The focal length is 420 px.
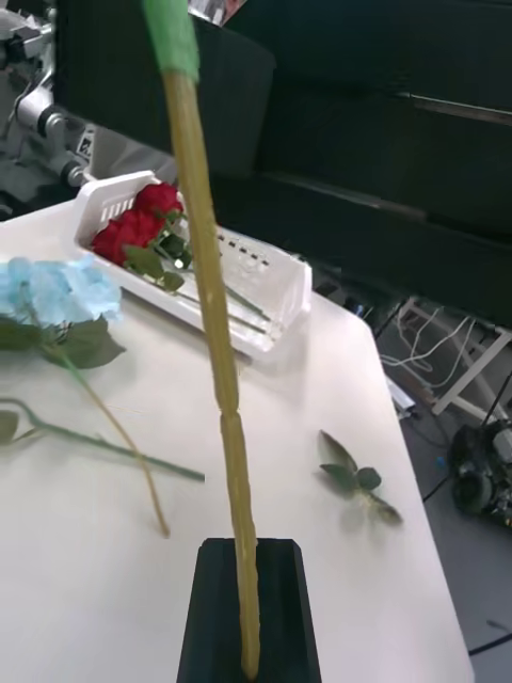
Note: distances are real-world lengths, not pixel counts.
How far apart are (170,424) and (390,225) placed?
0.400m

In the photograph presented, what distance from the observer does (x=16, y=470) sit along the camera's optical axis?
339mm

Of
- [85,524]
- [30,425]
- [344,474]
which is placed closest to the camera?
[85,524]

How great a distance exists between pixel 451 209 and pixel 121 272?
0.556m

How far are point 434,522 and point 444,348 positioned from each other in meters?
2.344

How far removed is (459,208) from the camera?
0.322 ft

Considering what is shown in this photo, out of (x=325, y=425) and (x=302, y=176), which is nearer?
(x=302, y=176)

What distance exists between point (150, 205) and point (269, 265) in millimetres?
250

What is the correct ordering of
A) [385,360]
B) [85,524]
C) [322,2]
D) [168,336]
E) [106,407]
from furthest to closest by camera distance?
[385,360] → [168,336] → [106,407] → [85,524] → [322,2]

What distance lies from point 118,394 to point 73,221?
278mm

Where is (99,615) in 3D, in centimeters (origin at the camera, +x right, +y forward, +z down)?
(-10.7, 28.7, 19.0)

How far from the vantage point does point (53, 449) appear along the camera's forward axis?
0.370m

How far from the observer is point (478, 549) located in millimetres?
1855

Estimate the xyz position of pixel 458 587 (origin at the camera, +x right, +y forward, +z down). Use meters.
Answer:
(0.802, 1.623, 0.965)

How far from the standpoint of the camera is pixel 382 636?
15.05 inches

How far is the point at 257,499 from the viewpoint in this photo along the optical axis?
1.441 ft

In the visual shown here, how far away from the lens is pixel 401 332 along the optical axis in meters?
3.771

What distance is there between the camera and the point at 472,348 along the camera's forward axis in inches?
156.14

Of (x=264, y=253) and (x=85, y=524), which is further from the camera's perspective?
(x=264, y=253)

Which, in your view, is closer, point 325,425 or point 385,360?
point 325,425

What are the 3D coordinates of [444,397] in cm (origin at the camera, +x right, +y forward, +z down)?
(127.4, 278.6, 37.3)

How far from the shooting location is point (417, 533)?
52.3 centimetres

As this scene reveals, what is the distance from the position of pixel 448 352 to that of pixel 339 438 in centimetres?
367.8
